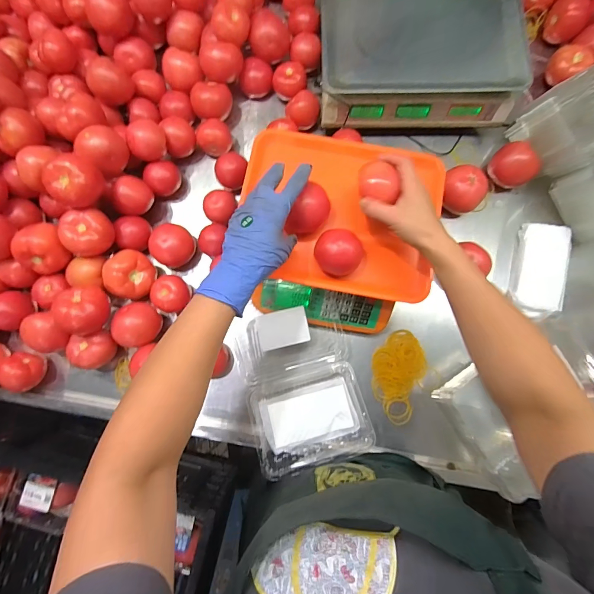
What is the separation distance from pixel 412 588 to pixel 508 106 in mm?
669

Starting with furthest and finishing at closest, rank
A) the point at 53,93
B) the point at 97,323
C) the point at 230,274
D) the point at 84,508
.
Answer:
1. the point at 53,93
2. the point at 97,323
3. the point at 230,274
4. the point at 84,508

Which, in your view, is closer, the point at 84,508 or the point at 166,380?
the point at 84,508

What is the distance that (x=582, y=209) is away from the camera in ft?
1.801

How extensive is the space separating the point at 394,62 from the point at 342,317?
1.449ft

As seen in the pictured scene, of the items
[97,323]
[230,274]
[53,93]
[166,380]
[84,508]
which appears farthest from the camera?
[53,93]

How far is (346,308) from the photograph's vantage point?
0.544 m

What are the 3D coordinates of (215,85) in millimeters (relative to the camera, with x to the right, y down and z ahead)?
(-143, -372, 570)

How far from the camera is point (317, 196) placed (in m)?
0.449

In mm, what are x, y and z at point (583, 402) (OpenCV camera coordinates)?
(261, 95, 311)

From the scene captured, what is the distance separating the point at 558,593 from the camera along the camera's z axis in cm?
20.1

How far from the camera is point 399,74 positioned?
0.549m

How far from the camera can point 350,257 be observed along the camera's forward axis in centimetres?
44.4

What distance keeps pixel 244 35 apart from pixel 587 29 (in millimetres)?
620

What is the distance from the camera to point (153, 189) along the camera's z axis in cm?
58.8

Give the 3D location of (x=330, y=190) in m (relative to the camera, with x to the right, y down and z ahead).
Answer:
(0.050, -0.162, 0.495)

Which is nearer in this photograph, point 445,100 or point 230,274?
point 230,274

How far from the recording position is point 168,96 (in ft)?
1.943

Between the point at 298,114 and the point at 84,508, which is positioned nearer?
the point at 84,508

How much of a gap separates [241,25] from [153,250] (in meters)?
0.419

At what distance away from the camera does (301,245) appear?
503 mm

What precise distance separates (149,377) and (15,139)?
507 mm

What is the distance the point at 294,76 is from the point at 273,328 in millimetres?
455
